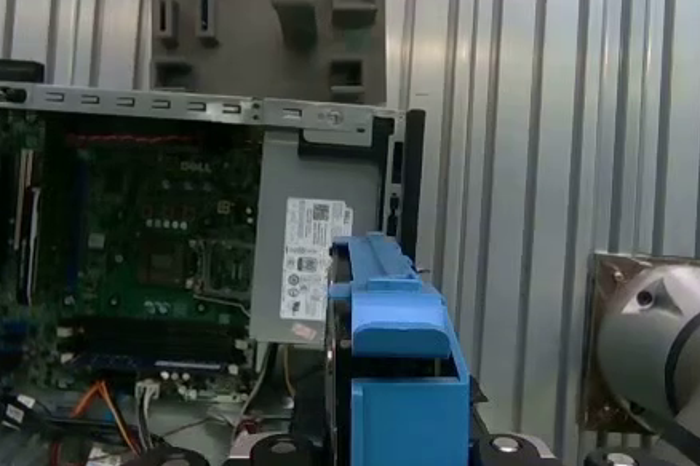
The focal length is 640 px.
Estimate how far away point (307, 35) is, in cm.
55.7
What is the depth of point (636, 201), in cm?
57.6
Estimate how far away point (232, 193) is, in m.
0.547
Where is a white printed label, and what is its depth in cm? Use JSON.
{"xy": [315, 221], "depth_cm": 41.0}
